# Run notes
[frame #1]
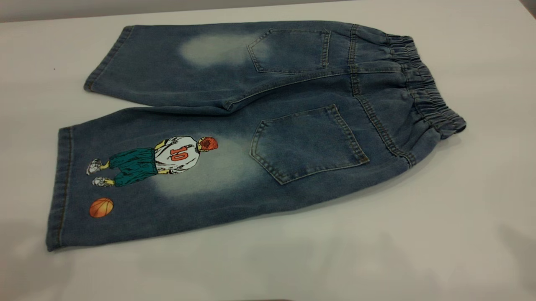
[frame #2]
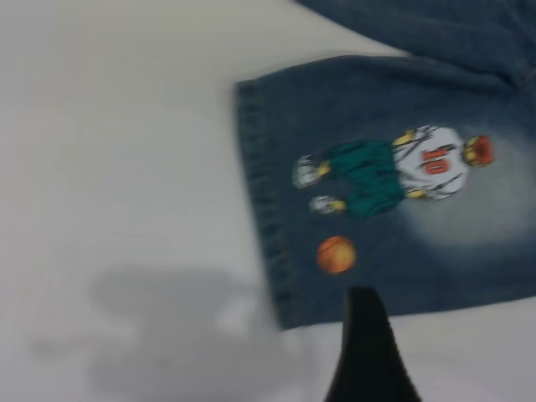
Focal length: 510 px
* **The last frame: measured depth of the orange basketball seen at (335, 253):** 37 centimetres
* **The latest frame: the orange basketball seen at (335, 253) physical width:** 3 centimetres
